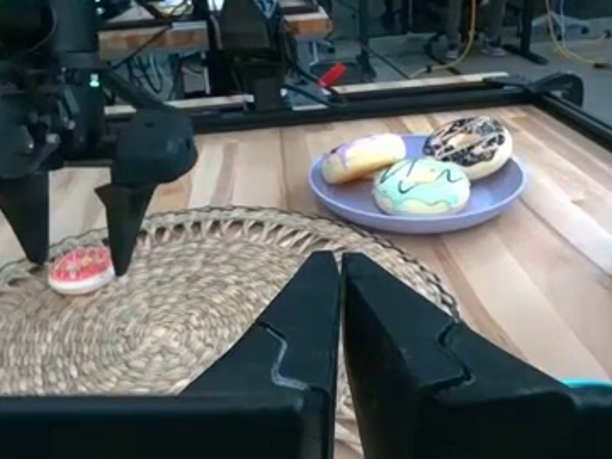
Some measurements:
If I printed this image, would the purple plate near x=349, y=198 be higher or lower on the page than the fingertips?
higher
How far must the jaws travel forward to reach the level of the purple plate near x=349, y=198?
383 millimeters
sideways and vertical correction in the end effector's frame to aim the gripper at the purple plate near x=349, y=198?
right 37 millimeters, then down 130 millimeters
